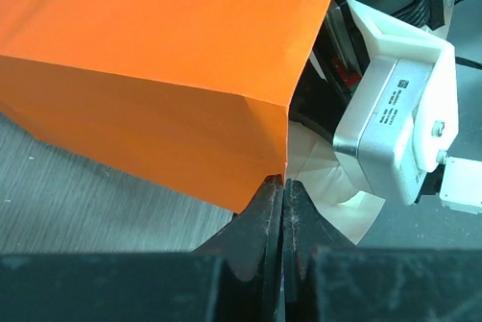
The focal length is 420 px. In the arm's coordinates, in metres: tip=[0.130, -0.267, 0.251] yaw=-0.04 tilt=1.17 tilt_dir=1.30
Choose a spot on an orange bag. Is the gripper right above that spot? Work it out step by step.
Orange bag: at (125, 26)
Going straight down, the gripper lands at: (224, 196)
Offset right in the picture ≈ -0.055 m
Offset up in the picture ≈ 0.060 m
Picture right, in the arm's axes = (cos(yaw), sin(yaw)) = (cos(-0.04), sin(-0.04)) = (0.999, -0.040)
Picture up, in the arm's axes = (-sin(yaw), cos(yaw)) = (0.040, 0.999)
Move = offset right · picture right + offset up · picture up = -0.055 · (0.999, -0.040) + 0.060 · (0.040, 0.999) = (-0.053, 0.062) m
Goal = tip + move = (0.130, -0.267) + (-0.053, 0.062) = (0.077, -0.205) m
Distance to move = √((-0.053)² + 0.062²) = 0.082 m
Lined up (within 0.02 m)? 0.082 ≥ 0.02, so no
